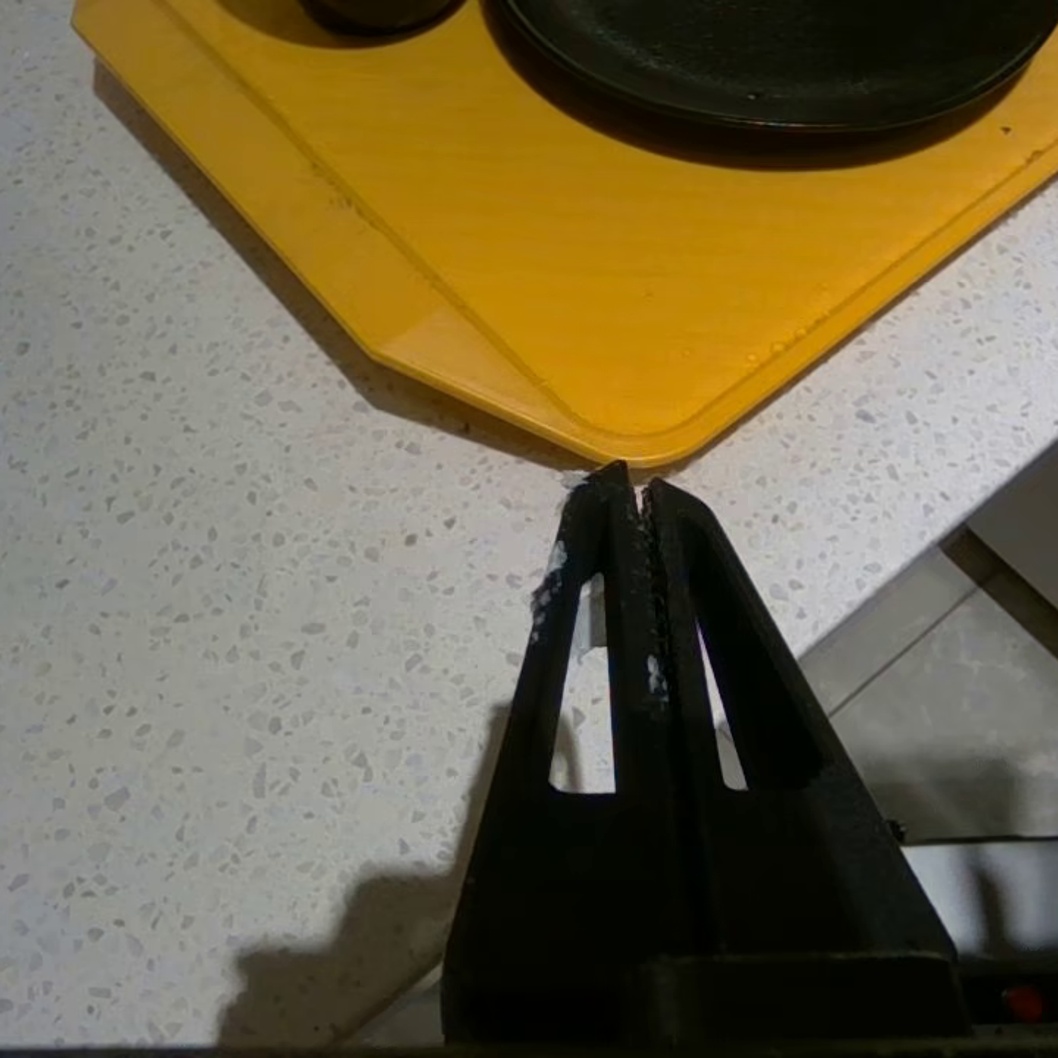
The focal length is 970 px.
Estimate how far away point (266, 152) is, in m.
0.28
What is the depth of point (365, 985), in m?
0.22
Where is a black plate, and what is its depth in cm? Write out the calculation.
Position in the image: (728, 63)
Edges: (556, 66), (1023, 66)
Span in pixels = 1023 - 556 = 467 px
Physical span ≈ 15.5 cm
Distance from the camera = focal length × physical span / span in pixels = 970 × 15.5 / 467 = 32.2 cm
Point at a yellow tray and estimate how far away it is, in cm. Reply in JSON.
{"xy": [597, 281], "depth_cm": 29.7}
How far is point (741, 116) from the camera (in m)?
0.31
